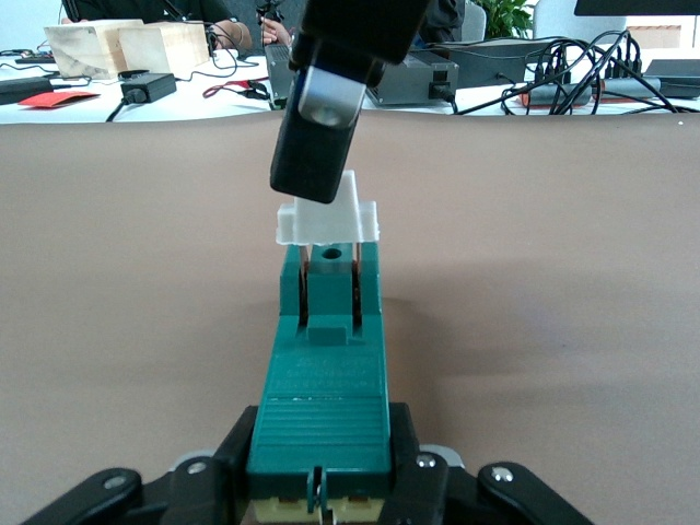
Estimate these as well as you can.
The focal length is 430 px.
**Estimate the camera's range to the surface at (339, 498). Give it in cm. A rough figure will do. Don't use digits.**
twelve centimetres

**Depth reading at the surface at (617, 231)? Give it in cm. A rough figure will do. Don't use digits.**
twenty-nine centimetres

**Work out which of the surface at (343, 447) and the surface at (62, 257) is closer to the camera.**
the surface at (343, 447)

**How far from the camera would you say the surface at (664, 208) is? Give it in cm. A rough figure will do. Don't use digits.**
thirty-two centimetres

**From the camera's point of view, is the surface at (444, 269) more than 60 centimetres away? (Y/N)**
N

